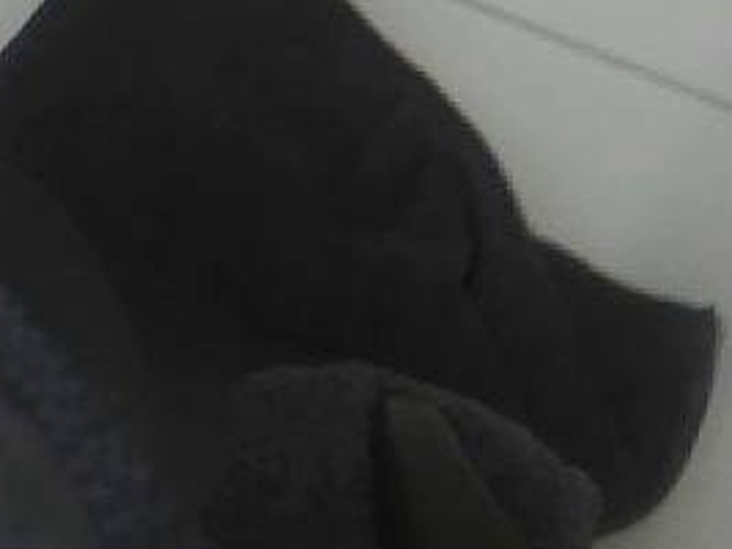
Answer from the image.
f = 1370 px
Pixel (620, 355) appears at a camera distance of 48.9 cm.
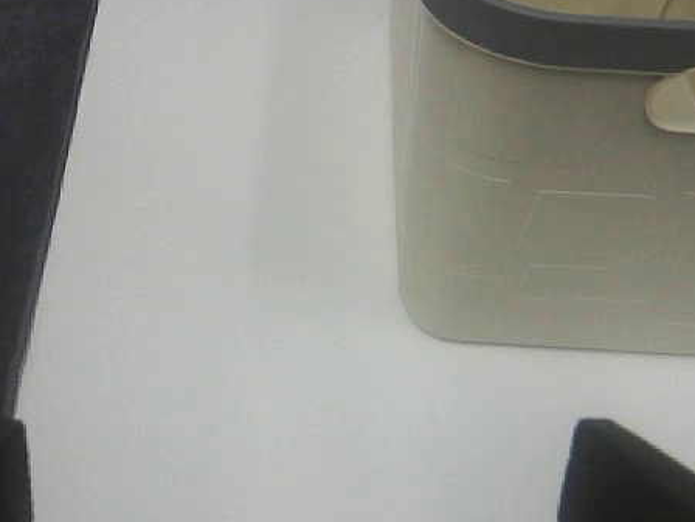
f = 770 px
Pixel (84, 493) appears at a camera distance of 35.8 cm.
